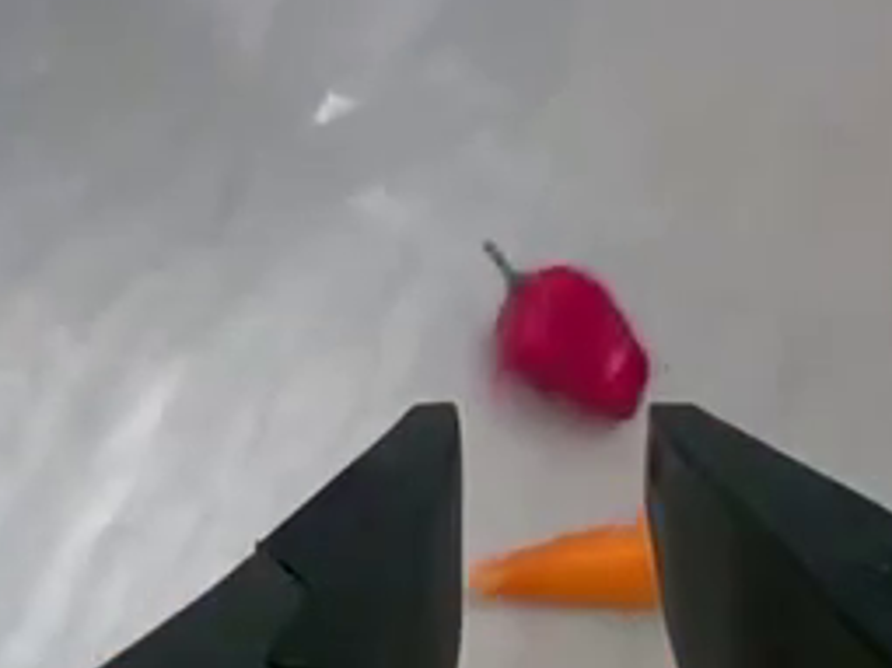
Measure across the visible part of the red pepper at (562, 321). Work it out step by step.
Real size ~ 2.8 cm
Endpoints: (540, 389), (580, 270)
Size in pixels = sqrt((580 - 540)**2 + (389 - 270)**2) = 126 px
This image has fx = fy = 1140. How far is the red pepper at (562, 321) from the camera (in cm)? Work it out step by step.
Distance from the camera = focal length * real size / size in pixels = 1140 * 2.8 / 126 = 25.3 cm
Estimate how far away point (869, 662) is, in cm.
6.2
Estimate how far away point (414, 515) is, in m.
0.080
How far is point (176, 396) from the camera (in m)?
0.250
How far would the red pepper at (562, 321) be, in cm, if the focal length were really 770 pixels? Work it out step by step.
Distance from the camera = focal length * real size / size in pixels = 770 * 2.8 / 126 = 17.1 cm
